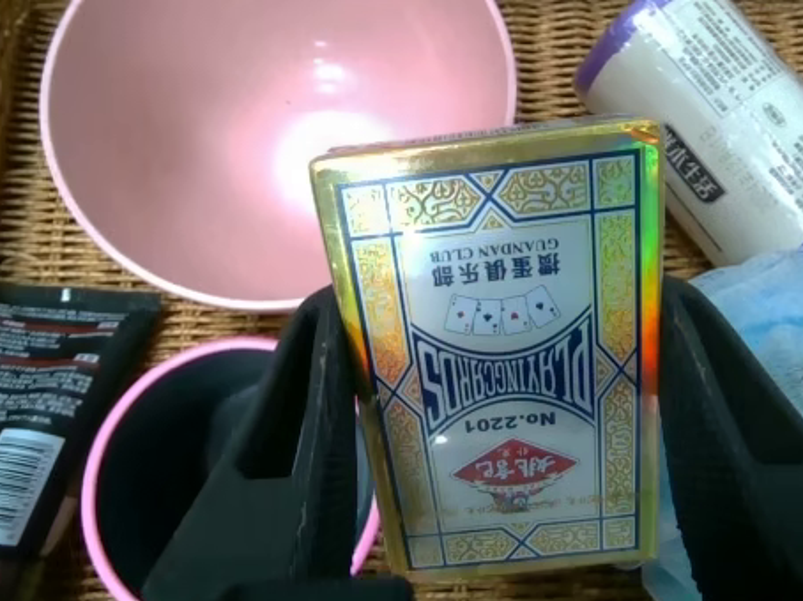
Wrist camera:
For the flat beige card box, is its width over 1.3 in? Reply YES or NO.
YES
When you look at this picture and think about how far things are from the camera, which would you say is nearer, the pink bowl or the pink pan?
The pink pan
